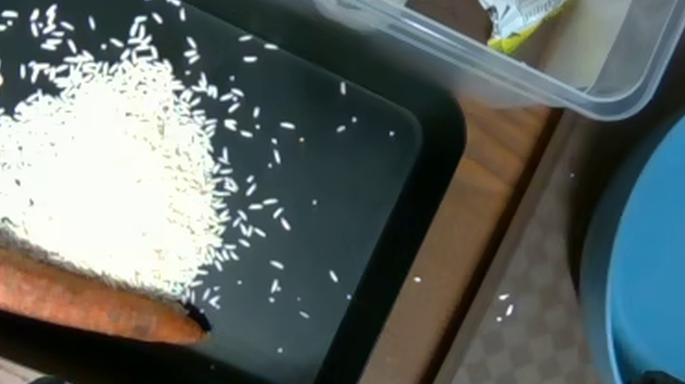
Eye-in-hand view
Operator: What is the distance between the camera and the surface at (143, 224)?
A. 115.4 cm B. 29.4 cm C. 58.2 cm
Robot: B.
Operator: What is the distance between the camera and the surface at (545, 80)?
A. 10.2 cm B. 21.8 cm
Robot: B.
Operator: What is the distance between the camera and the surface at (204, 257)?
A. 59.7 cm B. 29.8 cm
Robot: B.
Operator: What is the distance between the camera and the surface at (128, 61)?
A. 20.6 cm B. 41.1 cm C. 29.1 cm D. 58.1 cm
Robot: C.
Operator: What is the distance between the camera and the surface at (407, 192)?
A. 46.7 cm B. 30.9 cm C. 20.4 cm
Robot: B.
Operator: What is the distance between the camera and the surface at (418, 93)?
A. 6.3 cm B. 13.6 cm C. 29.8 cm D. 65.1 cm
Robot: C.
